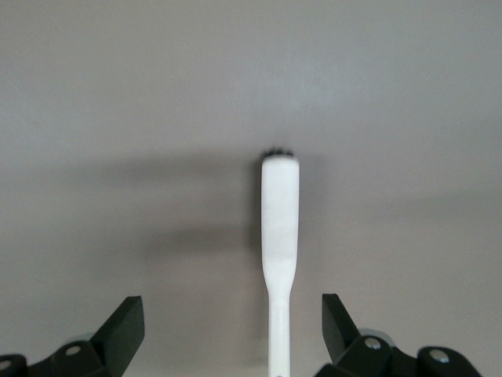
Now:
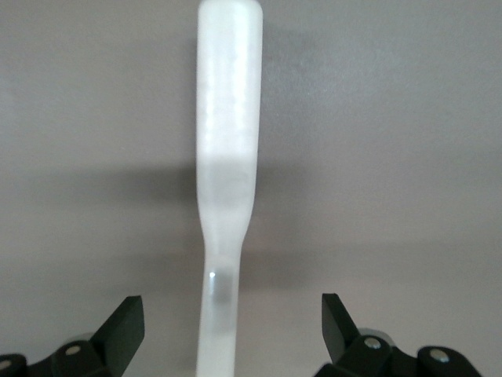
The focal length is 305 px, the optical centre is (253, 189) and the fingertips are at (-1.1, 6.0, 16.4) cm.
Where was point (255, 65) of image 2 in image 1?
[296, 194]
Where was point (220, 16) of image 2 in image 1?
[278, 173]
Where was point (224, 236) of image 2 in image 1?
[280, 289]
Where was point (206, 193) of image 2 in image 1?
[268, 265]
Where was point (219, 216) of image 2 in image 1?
[277, 278]
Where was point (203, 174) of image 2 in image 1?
[266, 255]
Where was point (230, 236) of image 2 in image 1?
[284, 288]
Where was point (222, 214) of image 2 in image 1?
[278, 277]
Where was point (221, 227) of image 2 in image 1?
[278, 284]
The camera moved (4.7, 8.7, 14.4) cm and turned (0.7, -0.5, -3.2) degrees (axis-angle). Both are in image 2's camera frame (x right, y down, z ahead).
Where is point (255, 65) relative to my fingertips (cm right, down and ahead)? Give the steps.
In image 1: (296, 194)
Lens distortion: small
Corrected for the turn = (296, 194) rotated by (-0.7, 0.5, 3.2) degrees = (298, 200)
Shift in y = 200 - 65 = 135 px
Pixels from centre = 200 - 189 = 11 px
Depth = (focal length * move down - pixels from centre * move ahead) / shift = (305 * 8.7 - 11 * 14.4) / 135 = (2653.5 - 158.4) / 135 = 2495.1 / 135 = 18.5 cm
Right of the camera = (x - centre x) * depth / focal length = (255 - 253) * 18.5 / 305 = 0.1 cm
Down from the camera = (y - centre y) * depth / focal length = (65 - 189) * 18.5 / 305 = -7.5 cm
From the fingertips = (right, down, depth) - fingertips = (0.1, -7.5, 18.5) - (-1.1, 6.0, 16.4) = (1.2, -13.5, 2.1) cm
If I closed now, would that point be between the fingertips? no
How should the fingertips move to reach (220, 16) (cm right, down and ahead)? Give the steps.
In image 1: (278, 173)
Lens distortion: small
Corrected for the turn = (278, 173) rotated by (-0.7, 0.5, 3.2) degrees = (281, 178)
Shift in y = 178 - 16 = 162 px
Pixels from centre = 178 - 189 = -11 px
Depth = (focal length * move down - pixels from centre * move ahead) / shift = (305 * 8.7 - (-11) * 14.4) / 162 = (2653.5 - (-158.4)) / 162 = 2811.9 / 162 = 17.4 cm
Right of the camera = (x - centre x) * depth / focal length = (220 - 253) * 17.4 / 305 = -1.9 cm
Down from the camera = (y - centre y) * depth / focal length = (16 - 189) * 17.4 / 305 = -9.9 cm
From the fingertips = (right, down, depth) - fingertips = (-1.9, -9.9, 17.4) - (-1.1, 6.0, 16.4) = (-0.8, -15.9, 1.0) cm
If I closed now, would that point be between the fingertips? no
